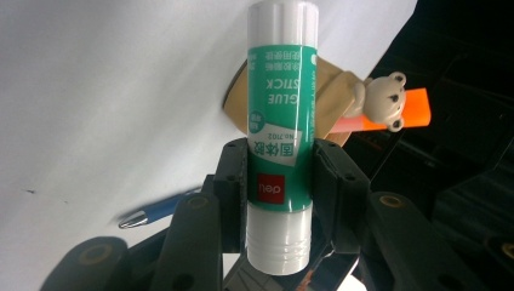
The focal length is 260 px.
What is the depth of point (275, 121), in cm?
7.7
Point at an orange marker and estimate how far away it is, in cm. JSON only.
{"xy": [416, 115], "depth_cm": 16.8}
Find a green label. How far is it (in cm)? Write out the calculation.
Pixel: (280, 63)
Edges: (281, 45), (281, 210)
Apparent size = 210 - 45 = 165 px
Real size ≈ 4.9 cm
Distance = focal length · real size / apparent size = 260 · 4.9 / 165 = 7.7 cm
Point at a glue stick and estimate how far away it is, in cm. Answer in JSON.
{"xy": [283, 21], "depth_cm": 7.2}
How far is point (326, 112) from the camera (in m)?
0.154
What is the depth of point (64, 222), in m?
0.137
